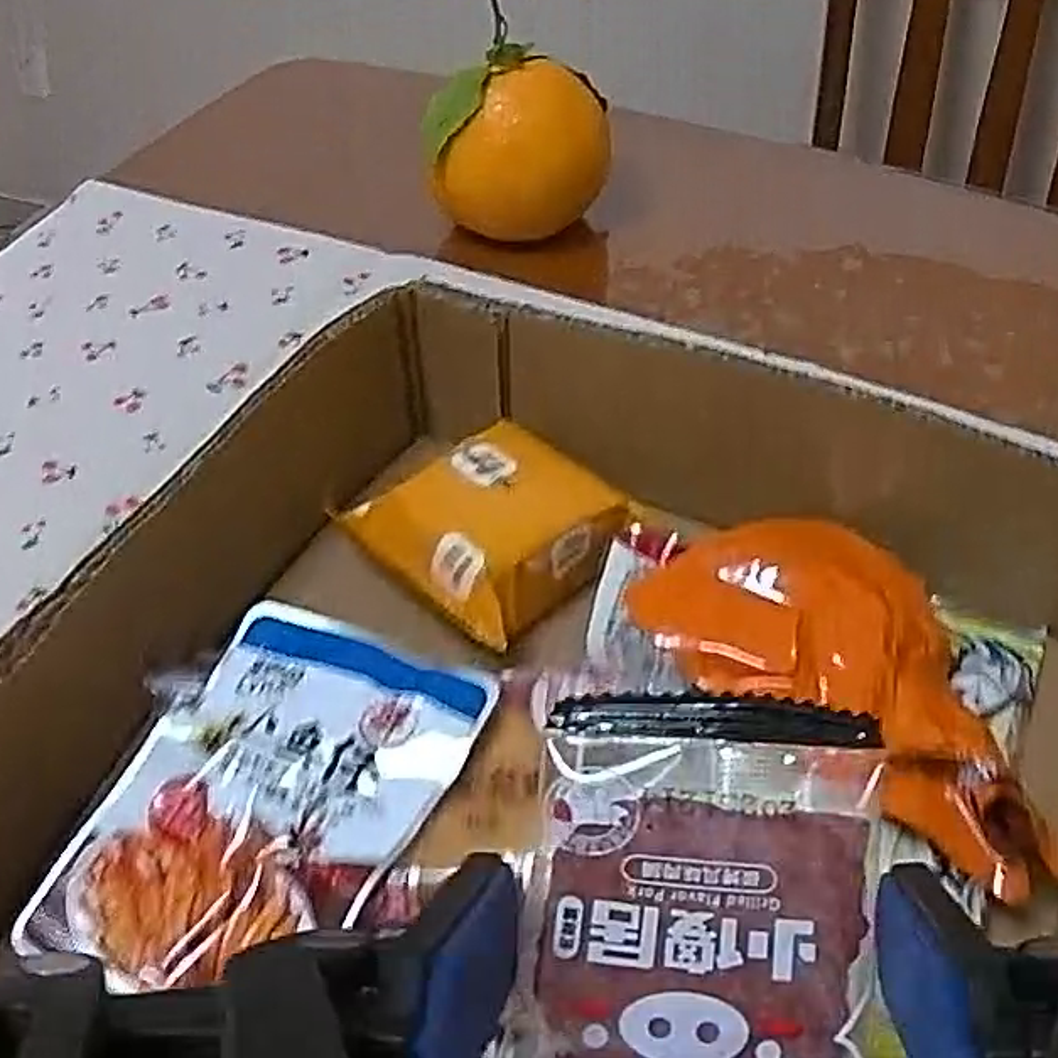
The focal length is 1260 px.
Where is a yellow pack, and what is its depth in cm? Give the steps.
Pixel: (495, 527)
Edge pixels: (423, 467), (576, 589)
Size in pixels = sqrt((576 - 423)^2 + (589 - 467)^2) = 196 px
Actual size: about 5.6 cm
Depth = focal length * actual size / size in pixels = 1260 * 5.6 / 196 = 36.0 cm
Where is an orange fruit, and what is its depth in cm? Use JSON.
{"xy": [513, 130], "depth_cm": 47.9}
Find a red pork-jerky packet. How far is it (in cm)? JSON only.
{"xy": [692, 999], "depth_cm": 13.6}
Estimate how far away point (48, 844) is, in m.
0.289
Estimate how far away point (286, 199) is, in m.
0.543
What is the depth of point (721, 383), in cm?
35.9
